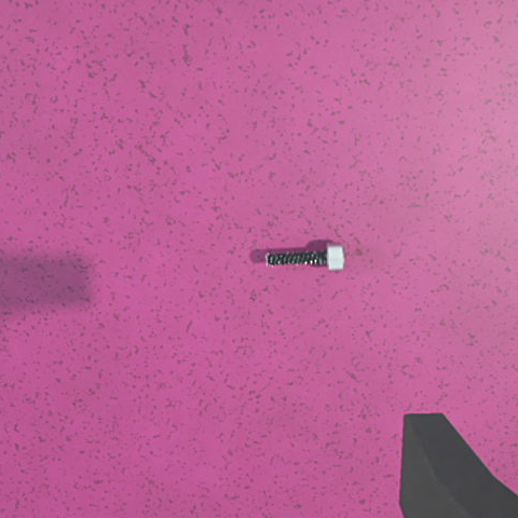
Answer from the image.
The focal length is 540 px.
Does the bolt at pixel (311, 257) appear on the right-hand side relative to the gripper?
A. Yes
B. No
A.

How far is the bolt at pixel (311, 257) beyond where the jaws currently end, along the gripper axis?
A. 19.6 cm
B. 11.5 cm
B.

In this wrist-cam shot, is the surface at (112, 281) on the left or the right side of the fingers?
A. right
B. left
B.

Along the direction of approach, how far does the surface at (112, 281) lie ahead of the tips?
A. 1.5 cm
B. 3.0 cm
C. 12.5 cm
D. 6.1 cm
C.

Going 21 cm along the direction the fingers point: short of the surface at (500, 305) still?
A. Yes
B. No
B.

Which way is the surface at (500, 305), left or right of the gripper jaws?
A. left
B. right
B.

